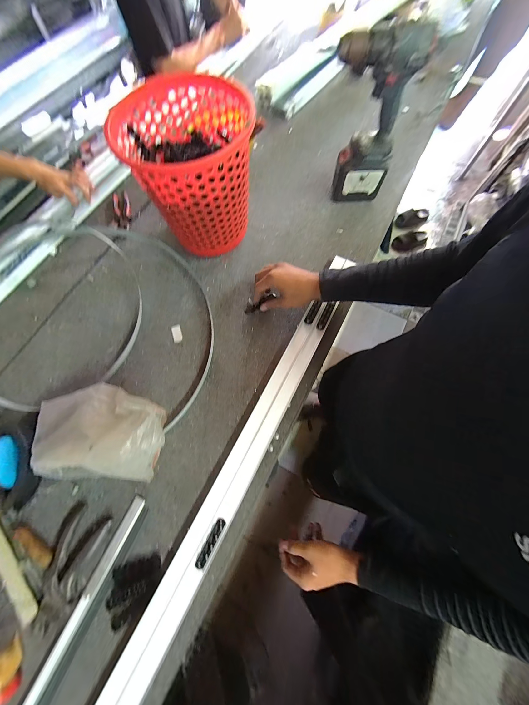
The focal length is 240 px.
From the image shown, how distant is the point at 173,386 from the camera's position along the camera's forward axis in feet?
1.748

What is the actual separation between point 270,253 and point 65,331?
542 mm

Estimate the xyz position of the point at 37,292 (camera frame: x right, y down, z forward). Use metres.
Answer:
(-0.590, -0.157, 0.632)

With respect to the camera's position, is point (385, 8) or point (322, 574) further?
point (385, 8)

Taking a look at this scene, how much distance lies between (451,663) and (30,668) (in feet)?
2.462

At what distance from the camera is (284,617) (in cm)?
141.9

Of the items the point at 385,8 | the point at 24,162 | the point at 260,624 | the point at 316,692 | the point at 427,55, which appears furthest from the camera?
the point at 260,624

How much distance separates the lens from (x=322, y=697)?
3.662 ft

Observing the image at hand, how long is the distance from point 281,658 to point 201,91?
2230mm

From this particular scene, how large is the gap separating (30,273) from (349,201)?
2.921 feet

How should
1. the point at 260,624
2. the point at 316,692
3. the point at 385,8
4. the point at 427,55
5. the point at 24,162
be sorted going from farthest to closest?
1. the point at 260,624
2. the point at 316,692
3. the point at 385,8
4. the point at 24,162
5. the point at 427,55

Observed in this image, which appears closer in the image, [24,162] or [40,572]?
[40,572]

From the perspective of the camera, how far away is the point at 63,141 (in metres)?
1.302

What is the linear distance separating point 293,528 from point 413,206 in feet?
8.863

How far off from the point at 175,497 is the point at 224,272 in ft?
1.676

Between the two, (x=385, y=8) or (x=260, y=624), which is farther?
(x=260, y=624)

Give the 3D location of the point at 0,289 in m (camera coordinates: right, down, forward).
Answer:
(-0.671, -0.159, 0.618)

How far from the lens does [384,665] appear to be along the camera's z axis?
2.385 feet

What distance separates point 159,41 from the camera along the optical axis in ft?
2.669

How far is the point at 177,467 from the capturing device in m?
0.486

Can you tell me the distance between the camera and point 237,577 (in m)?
1.589

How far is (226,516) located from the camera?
0.437 m

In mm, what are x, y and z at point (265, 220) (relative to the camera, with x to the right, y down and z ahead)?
(3, -365, 674)
